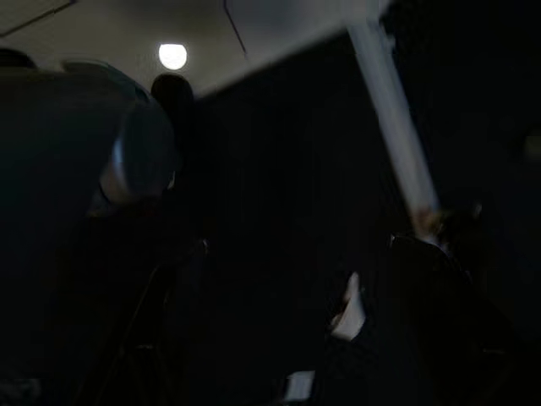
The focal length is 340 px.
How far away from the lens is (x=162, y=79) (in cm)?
55.7

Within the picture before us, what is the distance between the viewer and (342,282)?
2.058 feet

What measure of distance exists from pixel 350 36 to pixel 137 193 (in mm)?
483

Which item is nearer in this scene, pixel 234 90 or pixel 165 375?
pixel 165 375

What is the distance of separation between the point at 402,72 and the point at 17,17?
0.623 m

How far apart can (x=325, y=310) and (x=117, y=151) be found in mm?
517

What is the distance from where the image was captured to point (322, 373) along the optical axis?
0.653 meters

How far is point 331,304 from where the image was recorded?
63.3cm

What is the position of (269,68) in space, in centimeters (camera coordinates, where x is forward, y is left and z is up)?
(57.4, 0.3, 22.0)

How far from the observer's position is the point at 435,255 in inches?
3.74

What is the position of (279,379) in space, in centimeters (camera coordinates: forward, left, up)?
(65.0, -1.6, -34.4)

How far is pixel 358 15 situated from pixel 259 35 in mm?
172

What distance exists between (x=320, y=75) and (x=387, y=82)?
0.384ft

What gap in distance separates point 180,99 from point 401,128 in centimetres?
38.0

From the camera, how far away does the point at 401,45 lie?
22.95 inches

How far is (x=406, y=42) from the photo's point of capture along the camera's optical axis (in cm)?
58.4

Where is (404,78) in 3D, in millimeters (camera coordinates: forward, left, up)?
(589, -231, 208)

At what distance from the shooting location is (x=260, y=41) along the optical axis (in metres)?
0.574

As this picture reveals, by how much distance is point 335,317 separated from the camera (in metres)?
0.636
